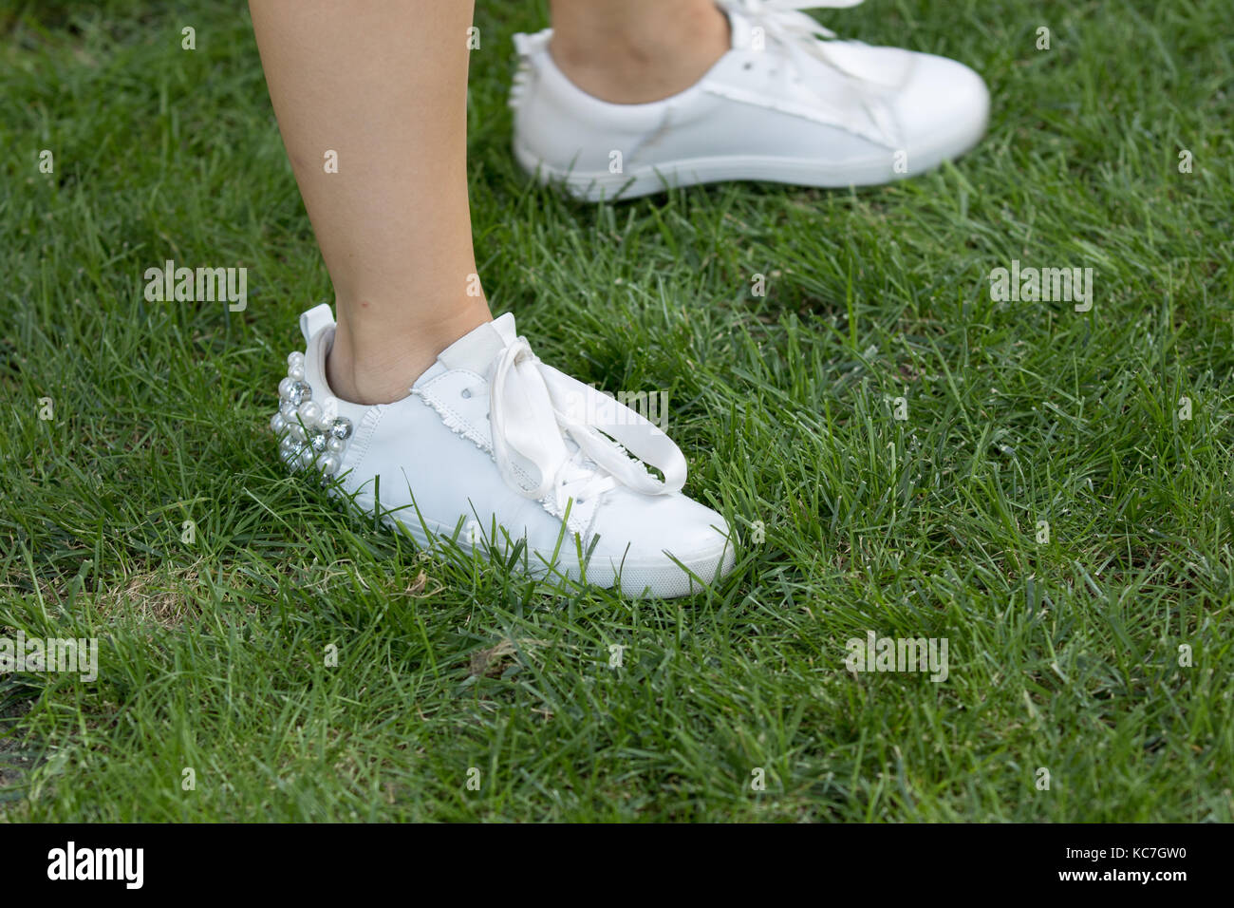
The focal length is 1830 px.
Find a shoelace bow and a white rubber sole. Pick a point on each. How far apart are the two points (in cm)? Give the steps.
Shoelace bow: at (576, 419), depth ≈ 89.6 cm
White rubber sole: at (747, 169), depth ≈ 112.2 cm
Offset across the image ≈ 18.6 cm
Depth offset = 112.2 - 89.6 = 22.6 cm
Straight-line distance = √(offset across the image² + depth offset²) = √(18.6² + 22.6²) = 29.3 cm
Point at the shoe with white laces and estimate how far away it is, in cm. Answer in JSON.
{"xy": [507, 463], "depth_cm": 87.8}
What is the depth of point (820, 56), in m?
1.116
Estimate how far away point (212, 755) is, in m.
0.814
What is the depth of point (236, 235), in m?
1.117
